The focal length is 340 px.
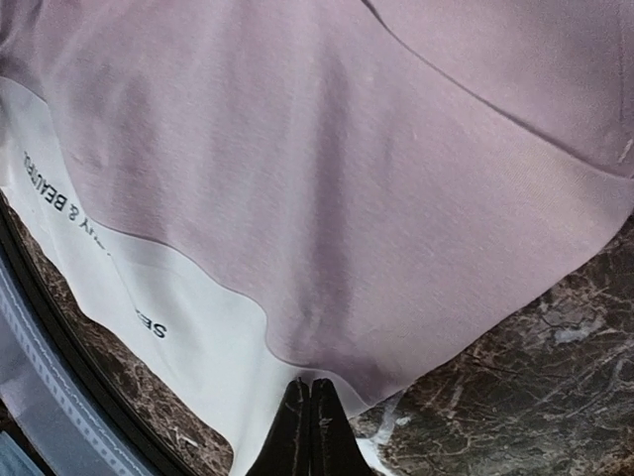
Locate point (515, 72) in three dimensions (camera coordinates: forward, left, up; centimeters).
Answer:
(6.3, -4.9, 3.9)

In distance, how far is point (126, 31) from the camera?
0.334ft

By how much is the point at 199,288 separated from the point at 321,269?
4.8 centimetres

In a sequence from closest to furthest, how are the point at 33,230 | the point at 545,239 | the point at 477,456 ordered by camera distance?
the point at 545,239 → the point at 477,456 → the point at 33,230

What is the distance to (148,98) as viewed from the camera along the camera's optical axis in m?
0.105

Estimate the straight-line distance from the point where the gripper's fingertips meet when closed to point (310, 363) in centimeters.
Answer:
1.6

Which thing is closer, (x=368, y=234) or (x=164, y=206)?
(x=368, y=234)

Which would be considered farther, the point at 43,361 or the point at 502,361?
the point at 43,361

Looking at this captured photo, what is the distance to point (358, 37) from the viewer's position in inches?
2.94

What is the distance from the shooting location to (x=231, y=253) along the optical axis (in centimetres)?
10.6

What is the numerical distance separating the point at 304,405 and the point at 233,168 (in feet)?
0.230

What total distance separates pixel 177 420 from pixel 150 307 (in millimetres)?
66

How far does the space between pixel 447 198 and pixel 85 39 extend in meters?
0.158

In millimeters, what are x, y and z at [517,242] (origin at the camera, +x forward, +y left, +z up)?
(73, -52, -1)

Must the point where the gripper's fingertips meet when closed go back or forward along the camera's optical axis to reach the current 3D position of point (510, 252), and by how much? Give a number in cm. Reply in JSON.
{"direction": "back", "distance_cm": 1.9}

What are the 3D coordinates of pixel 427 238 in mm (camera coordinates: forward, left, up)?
(82, -30, 0)

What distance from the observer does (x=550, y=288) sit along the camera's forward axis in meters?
0.072

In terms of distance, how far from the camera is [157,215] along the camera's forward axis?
0.114 meters

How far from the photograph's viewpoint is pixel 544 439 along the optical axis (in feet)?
0.264

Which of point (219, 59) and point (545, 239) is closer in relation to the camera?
point (545, 239)

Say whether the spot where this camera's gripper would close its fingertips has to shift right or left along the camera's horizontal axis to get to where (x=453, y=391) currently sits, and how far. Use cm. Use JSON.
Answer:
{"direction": "right", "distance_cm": 4.3}

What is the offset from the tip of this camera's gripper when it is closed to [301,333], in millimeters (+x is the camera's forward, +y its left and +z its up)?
(8, 2, 22)

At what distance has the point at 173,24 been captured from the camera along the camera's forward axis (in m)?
0.094

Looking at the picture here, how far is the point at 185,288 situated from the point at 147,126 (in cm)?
6.0

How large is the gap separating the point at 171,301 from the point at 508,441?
0.132 metres

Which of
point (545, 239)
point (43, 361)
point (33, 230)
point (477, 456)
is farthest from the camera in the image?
point (43, 361)

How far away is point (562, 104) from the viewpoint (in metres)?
0.060
